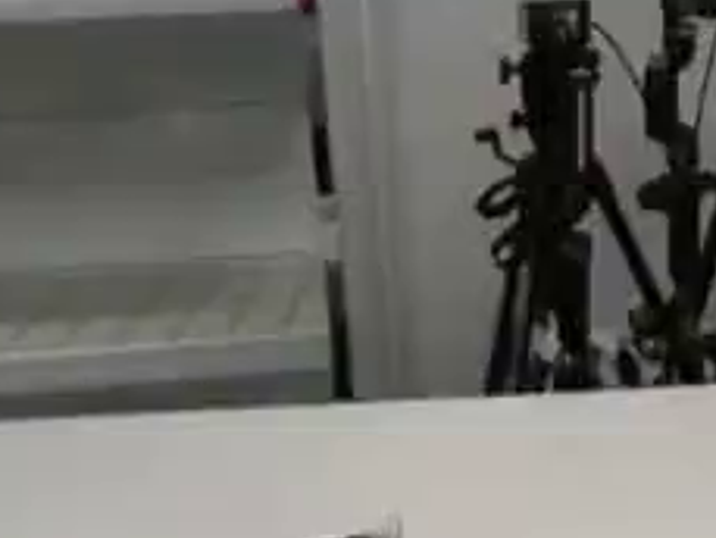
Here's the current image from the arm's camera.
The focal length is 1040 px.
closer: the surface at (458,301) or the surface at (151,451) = the surface at (151,451)
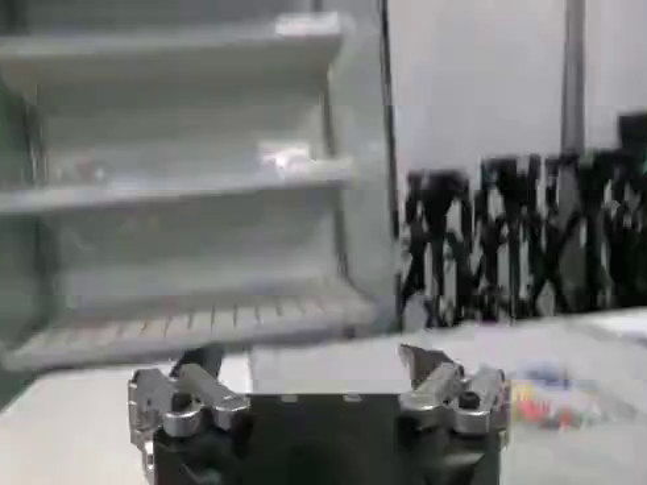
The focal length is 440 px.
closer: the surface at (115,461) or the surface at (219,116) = the surface at (115,461)
